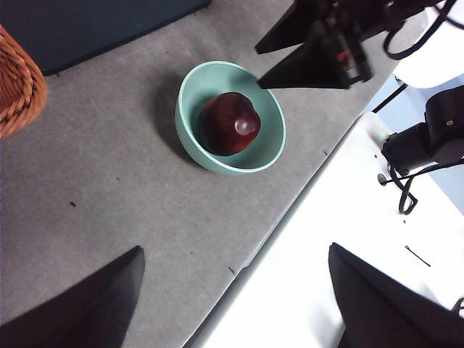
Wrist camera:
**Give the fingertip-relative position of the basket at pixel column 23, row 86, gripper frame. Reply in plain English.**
The move is 5.9 inches to the left, 1.9 inches up and 5.2 inches forward.

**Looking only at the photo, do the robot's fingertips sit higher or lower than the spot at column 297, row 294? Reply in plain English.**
In the photo, the robot's fingertips appear higher than the spot at column 297, row 294.

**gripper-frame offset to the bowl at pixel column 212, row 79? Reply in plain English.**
The hand-frame displacement from the fingertips to the bowl at pixel column 212, row 79 is 1.1 inches to the left, 1.7 inches up and 10.2 inches forward.

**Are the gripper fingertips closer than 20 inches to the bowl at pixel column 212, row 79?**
yes

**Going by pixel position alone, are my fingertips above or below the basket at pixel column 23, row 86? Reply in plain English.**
In the picture, the fingertips are below the basket at pixel column 23, row 86.

